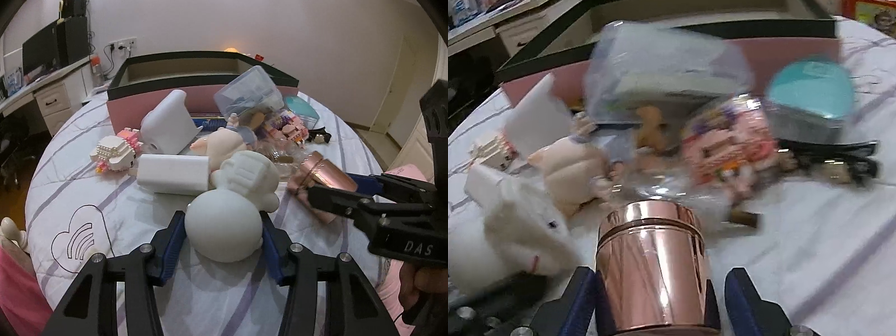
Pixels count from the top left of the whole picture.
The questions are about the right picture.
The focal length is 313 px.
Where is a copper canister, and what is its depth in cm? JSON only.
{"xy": [655, 276], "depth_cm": 9.7}
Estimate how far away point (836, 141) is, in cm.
15.4
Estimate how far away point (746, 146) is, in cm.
14.9
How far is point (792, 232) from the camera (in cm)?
13.7
